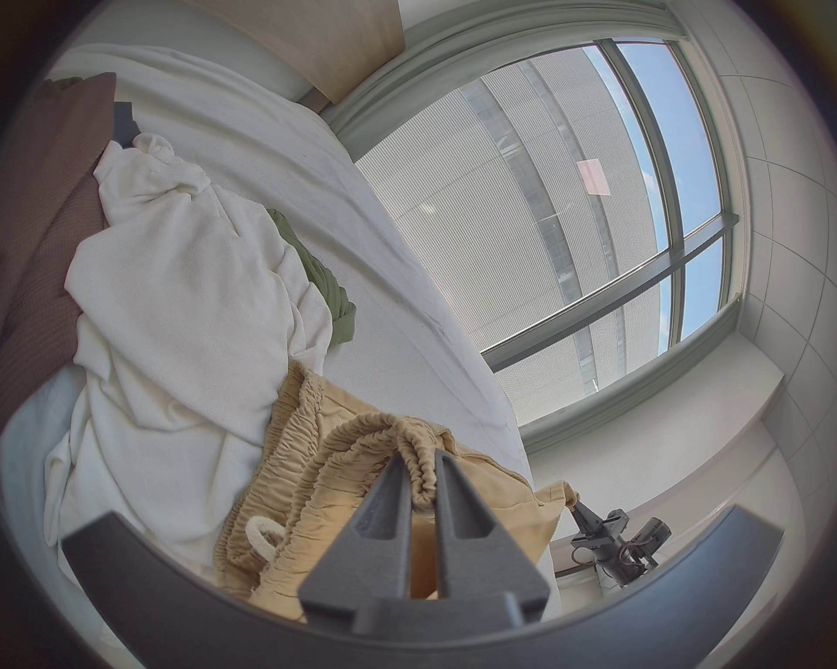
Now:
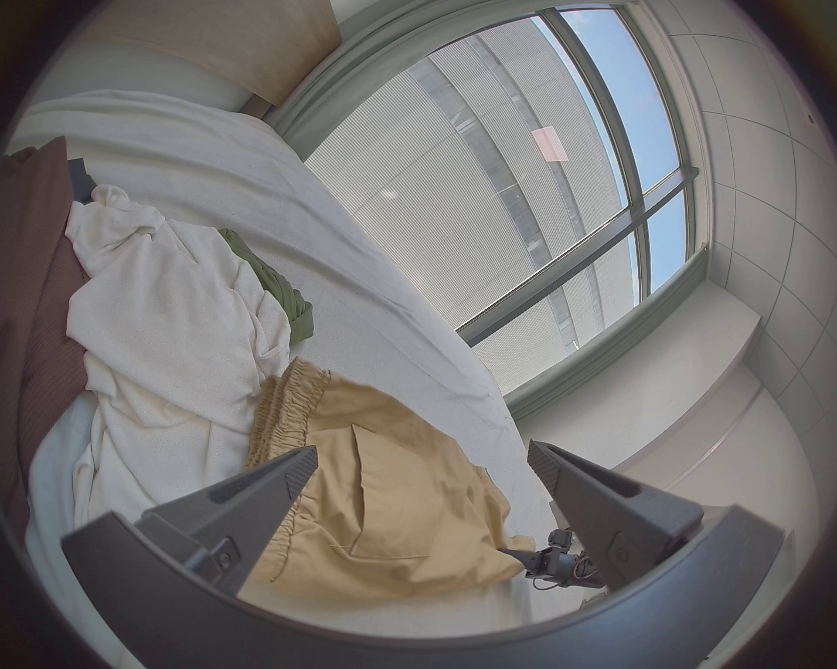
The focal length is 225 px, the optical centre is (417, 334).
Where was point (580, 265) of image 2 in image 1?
[614, 304]
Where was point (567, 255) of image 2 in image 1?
[601, 292]
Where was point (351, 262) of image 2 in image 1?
[393, 269]
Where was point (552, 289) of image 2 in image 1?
[581, 326]
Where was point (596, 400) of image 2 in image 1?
[612, 444]
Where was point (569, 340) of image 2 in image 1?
[588, 378]
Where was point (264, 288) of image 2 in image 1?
[310, 279]
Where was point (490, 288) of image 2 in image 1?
[522, 316]
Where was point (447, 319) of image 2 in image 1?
[474, 342]
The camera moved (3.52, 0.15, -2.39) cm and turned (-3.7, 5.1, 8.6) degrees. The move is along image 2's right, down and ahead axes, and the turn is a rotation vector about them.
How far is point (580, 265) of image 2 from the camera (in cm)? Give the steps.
Match in image 1: (614, 304)
Lens distortion: too large to triangulate
Depth ~ 120.2 cm
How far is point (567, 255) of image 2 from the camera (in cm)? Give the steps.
Match in image 1: (601, 292)
Lens distortion: too large to triangulate
Depth ~ 126.3 cm
